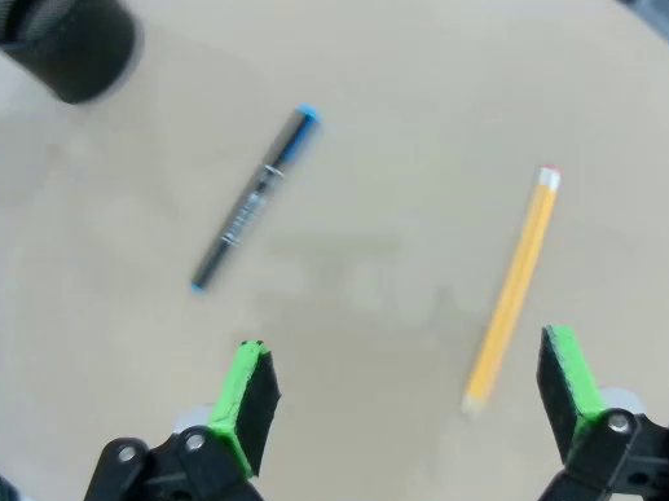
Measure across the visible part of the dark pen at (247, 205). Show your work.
Actual size: about 13.4 cm
Opposite edges: (193, 288), (312, 109)
Apparent size = sqrt((312 - 193)^2 + (288 - 109)^2) = 215 px
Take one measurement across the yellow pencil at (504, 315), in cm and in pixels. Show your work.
Actual size: about 17.6 cm
Opposite edges: (471, 412), (555, 170)
Apparent size = sqrt((555 - 471)^2 + (412 - 170)^2) = 256 px
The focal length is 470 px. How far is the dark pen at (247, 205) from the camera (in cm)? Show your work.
Depth = focal length * actual size / apparent size = 470 * 13.4 / 215 = 29.3 cm
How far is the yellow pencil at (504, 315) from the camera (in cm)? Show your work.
Depth = focal length * actual size / apparent size = 470 * 17.6 / 256 = 32.3 cm
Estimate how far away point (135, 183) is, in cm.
26.6
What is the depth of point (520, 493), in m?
0.299
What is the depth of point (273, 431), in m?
0.273
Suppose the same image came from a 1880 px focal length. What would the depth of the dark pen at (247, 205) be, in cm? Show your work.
Depth = focal length * actual size / apparent size = 1880 * 13.4 / 215 = 117.2 cm
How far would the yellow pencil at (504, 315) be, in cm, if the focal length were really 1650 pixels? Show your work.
Depth = focal length * actual size / apparent size = 1650 * 17.6 / 256 = 113.4 cm
